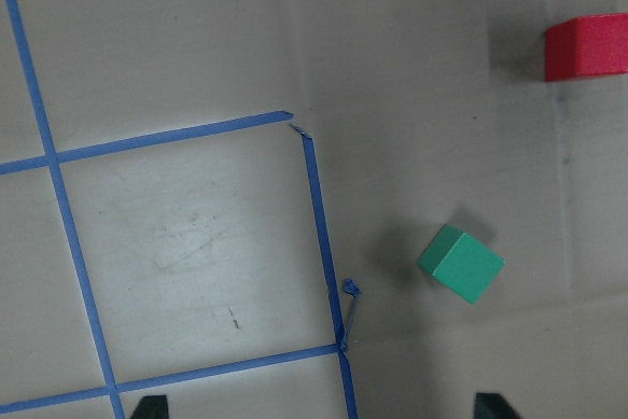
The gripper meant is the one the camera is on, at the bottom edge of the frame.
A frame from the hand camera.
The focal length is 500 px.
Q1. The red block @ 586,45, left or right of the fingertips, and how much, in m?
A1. right by 0.237

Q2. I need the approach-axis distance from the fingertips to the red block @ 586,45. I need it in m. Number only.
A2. 0.280

